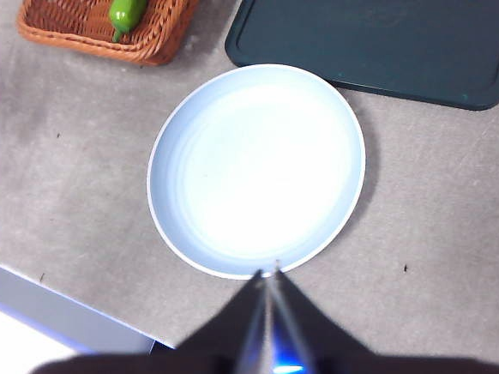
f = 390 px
Question: Which of right or left would make the claim 'the pepper near x=126, y=13 isn't on the gripper's ___' the truth, judging by the camera view?
Answer: right

Question: Scanning this image right to left, as in Arabic, would you reach the pepper near x=126, y=13 after or before the centre?
Answer: after

